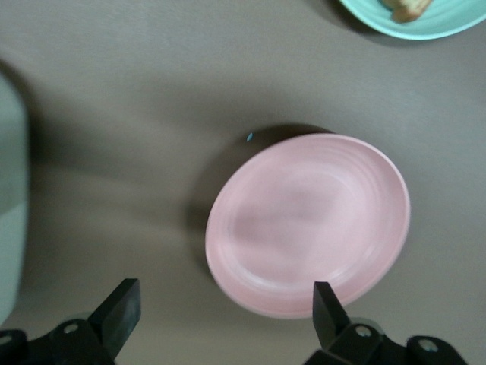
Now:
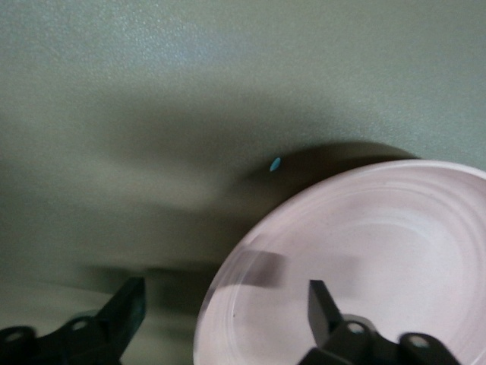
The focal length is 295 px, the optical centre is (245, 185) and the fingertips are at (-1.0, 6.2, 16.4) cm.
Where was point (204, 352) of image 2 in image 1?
[212, 251]
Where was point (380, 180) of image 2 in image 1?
[309, 146]
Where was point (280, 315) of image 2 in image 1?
[255, 229]
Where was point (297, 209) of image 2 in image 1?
[260, 162]
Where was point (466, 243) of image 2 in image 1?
[366, 184]
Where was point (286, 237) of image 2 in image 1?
[255, 180]
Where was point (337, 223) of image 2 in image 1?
[286, 172]
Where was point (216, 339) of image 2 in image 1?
[218, 243]
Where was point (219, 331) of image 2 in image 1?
[219, 236]
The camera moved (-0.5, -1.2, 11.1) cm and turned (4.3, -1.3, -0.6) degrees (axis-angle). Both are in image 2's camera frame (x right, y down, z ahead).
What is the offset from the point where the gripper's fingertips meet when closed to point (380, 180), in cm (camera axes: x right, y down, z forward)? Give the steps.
Match in image 1: (309, 146)
Lens distortion: small
Without the rotation = (309, 146) rotated by (-4.3, 1.3, 0.6) degrees = (316, 169)
Shift in x = 316 - 380 = -64 px
Pixels from centre = 316 - 245 = 71 px
Depth = (focal length * move right - pixels from centre * move ahead) / shift = (295 * (-0.5) - 71 * 11.1) / (-64) = (-147.5 - 788.1) / (-64) = -935.6 / (-64) = 14.6 cm
Right of the camera = (x - centre x) * depth / focal length = (380 - 245) * 14.6 / 295 = 6.7 cm
Down from the camera = (y - centre y) * depth / focal length = (180 - 185) * 14.6 / 295 = -0.2 cm
From the fingertips = (right, down, depth) - fingertips = (6.7, -0.2, 14.6) - (-1.0, 6.2, 16.4) = (7.7, -6.4, -1.8) cm
Between the fingers? no
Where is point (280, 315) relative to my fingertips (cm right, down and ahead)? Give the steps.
Match in image 1: (255, 229)
Lens distortion: small
Without the rotation = (255, 229) rotated by (-4.3, 1.3, 0.6) degrees = (261, 252)
Shift in y = 252 - 315 = -63 px
Pixels from centre = 252 - 185 = 67 px
Depth = (focal length * move down - pixels from centre * move ahead) / shift = (295 * (-1.2) - 67 * 11.1) / (-63) = (-354 - 743.7) / (-63) = -1097.7 / (-63) = 17.4 cm
Right of the camera = (x - centre x) * depth / focal length = (280 - 245) * 17.4 / 295 = 2.1 cm
Down from the camera = (y - centre y) * depth / focal length = (315 - 185) * 17.4 / 295 = 7.7 cm
From the fingertips = (right, down, depth) - fingertips = (2.1, 7.7, 17.4) - (-1.0, 6.2, 16.4) = (3.1, 1.5, 1.0) cm
Between the fingers? maybe
